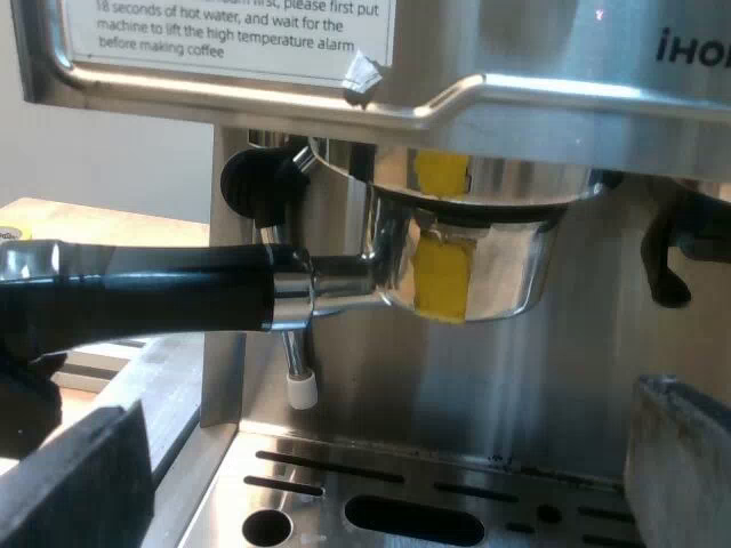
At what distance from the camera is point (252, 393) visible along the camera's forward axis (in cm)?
32.3

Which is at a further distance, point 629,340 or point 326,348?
point 326,348

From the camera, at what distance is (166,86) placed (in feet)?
0.50

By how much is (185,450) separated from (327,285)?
143 millimetres

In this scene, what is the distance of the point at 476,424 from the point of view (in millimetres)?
310

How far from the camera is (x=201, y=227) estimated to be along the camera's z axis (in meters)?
0.67

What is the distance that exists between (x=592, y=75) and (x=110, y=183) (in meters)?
0.67

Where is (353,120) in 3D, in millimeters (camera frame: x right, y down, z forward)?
(-5, -36, 150)

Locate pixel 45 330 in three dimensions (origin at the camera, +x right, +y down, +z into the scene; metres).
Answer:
(-0.087, 0.012, 0.185)

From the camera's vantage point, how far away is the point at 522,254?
202 mm

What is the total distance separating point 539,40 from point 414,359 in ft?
0.60

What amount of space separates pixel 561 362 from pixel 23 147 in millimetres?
643

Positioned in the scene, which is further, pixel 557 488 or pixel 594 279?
pixel 557 488

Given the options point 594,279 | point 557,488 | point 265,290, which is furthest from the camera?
point 557,488

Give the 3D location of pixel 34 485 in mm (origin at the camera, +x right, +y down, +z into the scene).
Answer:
(-37, 22, 77)

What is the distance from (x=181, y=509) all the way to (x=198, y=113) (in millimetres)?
181

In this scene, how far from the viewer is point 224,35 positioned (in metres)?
0.15

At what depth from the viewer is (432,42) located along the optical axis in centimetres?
14.1

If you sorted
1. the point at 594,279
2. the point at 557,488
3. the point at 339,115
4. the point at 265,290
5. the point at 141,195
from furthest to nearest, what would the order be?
the point at 141,195
the point at 557,488
the point at 594,279
the point at 265,290
the point at 339,115

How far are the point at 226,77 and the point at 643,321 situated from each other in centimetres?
19.5

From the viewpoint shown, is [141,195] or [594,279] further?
[141,195]

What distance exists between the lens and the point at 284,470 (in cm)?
30.1

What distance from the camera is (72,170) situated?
72.6 centimetres
